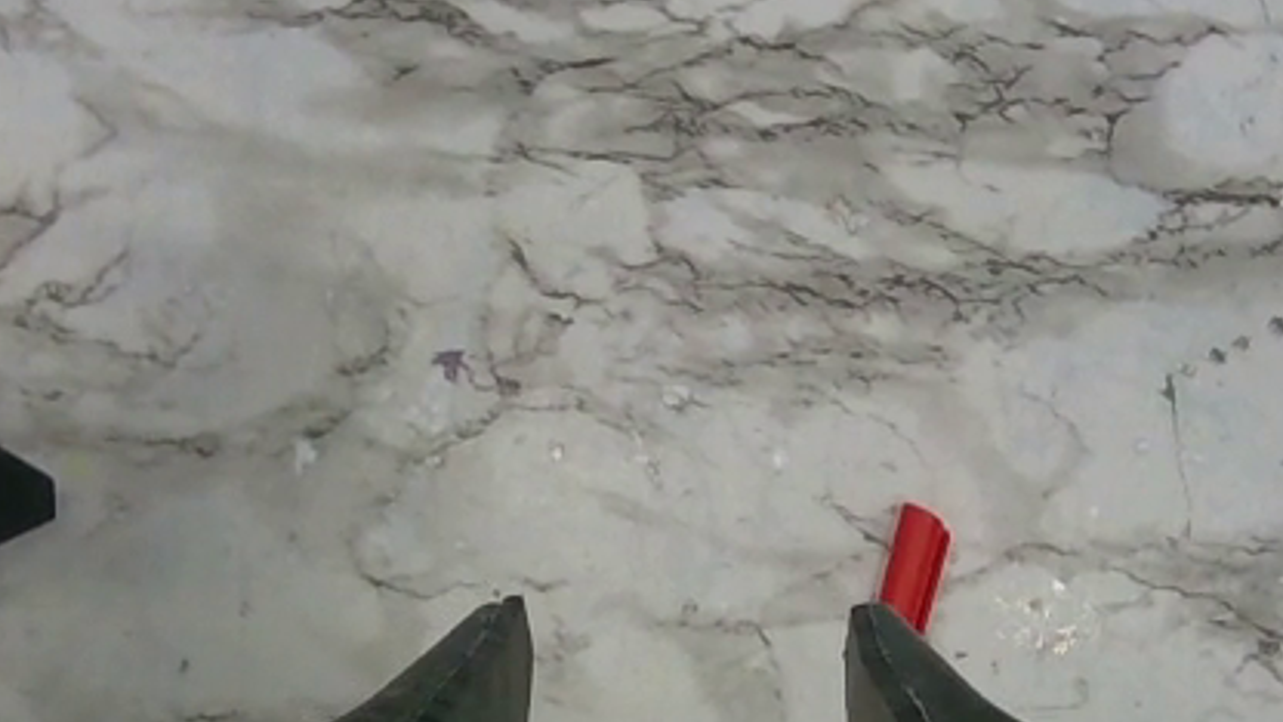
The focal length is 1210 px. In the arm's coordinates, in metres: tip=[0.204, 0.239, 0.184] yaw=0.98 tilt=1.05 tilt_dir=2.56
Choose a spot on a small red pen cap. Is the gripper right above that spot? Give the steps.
Small red pen cap: at (914, 566)
Spot straight below the gripper: (731, 668)
Gap right in the image ≈ 0.048 m
Gap up in the image ≈ 0.025 m
Image right, in the arm's axes = (cos(yaw), sin(yaw)) = (cos(0.98), sin(0.98)) = (0.557, 0.830)
Image up, in the arm's axes = (-sin(yaw), cos(yaw)) = (-0.830, 0.557)
Move = gap right × image right + gap up × image up = 0.048 × (0.557, 0.830) + 0.025 × (-0.830, 0.557) = (0.006, 0.054) m
Target = tip + move = (0.204, 0.239) + (0.006, 0.054) = (0.210, 0.293) m
Length of the move = √(0.006² + 0.054²) = 0.054 m
Lined up (within 0.02 m)? 0.054 ≥ 0.02, so no
